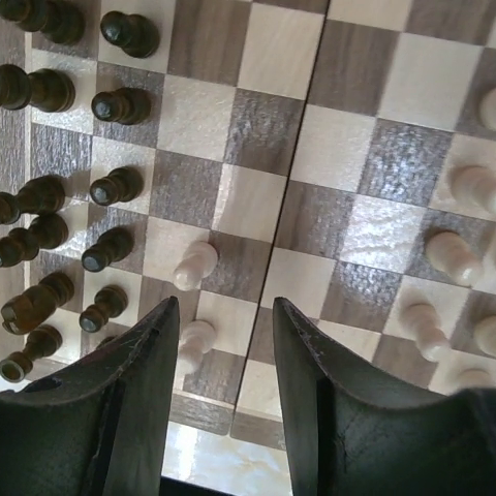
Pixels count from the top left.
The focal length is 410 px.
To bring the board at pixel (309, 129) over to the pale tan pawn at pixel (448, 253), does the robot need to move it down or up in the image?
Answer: down
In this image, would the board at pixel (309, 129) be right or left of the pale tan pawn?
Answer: left
